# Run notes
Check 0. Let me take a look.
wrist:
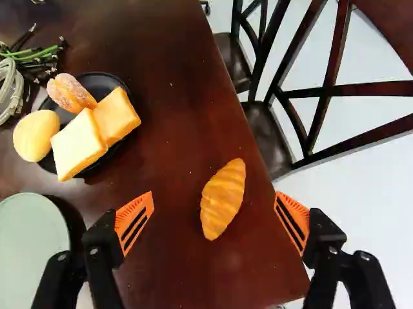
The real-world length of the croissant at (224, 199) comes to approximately 127 mm.
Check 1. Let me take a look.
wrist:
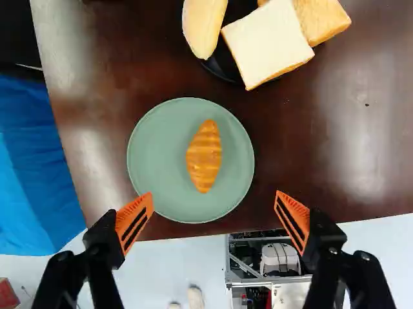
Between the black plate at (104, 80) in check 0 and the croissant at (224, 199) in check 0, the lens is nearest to the croissant.
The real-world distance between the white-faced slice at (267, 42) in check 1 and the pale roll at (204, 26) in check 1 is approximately 101 mm.
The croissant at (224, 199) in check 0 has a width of 66 mm.
